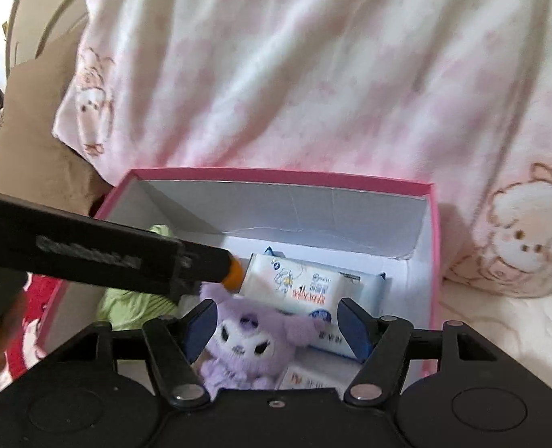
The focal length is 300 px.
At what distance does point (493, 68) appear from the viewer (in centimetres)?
14.2

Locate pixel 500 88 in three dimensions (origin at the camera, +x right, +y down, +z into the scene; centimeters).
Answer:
(15.3, -9.5, 14.7)

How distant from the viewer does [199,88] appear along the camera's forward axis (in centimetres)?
25.2

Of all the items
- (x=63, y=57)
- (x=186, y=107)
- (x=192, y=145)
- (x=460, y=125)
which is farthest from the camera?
(x=63, y=57)

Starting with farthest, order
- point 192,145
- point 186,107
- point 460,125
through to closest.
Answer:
point 192,145
point 186,107
point 460,125

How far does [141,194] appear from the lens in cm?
30.3

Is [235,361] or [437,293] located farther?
[235,361]

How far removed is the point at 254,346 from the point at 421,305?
12.5 cm

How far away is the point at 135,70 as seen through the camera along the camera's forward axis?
24.8 centimetres

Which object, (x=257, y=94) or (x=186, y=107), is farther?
(x=186, y=107)

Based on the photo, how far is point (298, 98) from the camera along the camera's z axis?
229 millimetres

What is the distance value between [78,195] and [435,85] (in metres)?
0.44

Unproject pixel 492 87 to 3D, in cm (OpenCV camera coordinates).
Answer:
(14.7, -9.6, 15.0)

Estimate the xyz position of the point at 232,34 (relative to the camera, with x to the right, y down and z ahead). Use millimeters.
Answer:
(-37, -160, 215)

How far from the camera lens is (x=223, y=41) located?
22.0 cm

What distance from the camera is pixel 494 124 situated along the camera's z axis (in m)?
0.16

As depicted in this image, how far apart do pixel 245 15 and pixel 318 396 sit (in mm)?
256

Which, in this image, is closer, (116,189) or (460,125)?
(460,125)

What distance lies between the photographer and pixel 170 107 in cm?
27.0

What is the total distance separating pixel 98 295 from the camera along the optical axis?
25.3 cm

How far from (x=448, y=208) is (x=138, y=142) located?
311mm

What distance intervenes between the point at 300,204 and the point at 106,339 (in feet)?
0.65

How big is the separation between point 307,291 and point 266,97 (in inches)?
6.45
